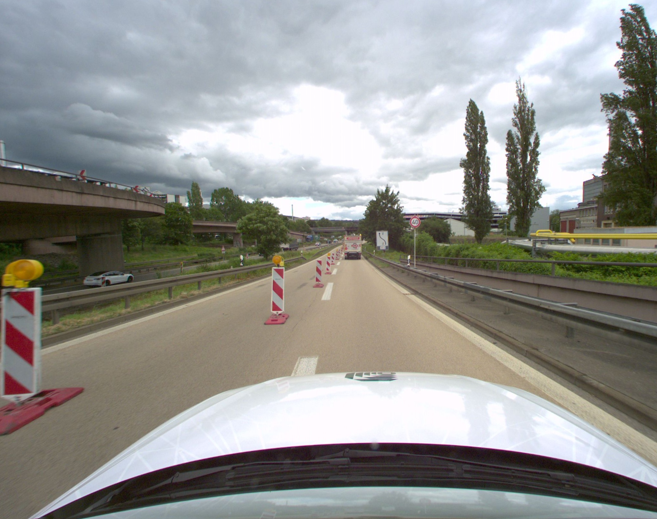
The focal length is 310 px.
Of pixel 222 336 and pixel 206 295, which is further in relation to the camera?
pixel 206 295

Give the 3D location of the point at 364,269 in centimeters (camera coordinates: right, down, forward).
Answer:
(330, 87, 2676)

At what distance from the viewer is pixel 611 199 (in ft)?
121

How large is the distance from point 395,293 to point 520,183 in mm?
57999

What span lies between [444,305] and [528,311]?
3.26 m

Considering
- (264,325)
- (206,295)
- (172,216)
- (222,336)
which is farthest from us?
(172,216)

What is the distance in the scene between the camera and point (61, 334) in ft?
21.8

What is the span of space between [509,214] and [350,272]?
5141cm

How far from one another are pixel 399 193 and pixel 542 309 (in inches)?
2218

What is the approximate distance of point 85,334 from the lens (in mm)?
7047

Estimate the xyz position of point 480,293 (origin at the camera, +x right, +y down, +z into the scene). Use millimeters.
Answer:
(3765, 839, 7232)

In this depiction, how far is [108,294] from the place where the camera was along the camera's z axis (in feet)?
98.8

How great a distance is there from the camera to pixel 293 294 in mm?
12274

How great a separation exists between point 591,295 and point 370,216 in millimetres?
57337

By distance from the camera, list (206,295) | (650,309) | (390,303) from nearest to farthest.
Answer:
(650,309), (390,303), (206,295)

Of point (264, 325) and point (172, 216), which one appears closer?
point (264, 325)

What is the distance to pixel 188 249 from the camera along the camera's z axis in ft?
271

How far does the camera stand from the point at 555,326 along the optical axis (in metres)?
5.24

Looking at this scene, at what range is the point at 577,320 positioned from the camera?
404 centimetres

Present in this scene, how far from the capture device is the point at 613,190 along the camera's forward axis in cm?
3621

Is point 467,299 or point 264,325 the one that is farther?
point 467,299

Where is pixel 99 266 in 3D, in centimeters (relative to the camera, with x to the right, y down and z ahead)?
(-2514, 70, 3826)

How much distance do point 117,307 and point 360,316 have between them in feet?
59.1
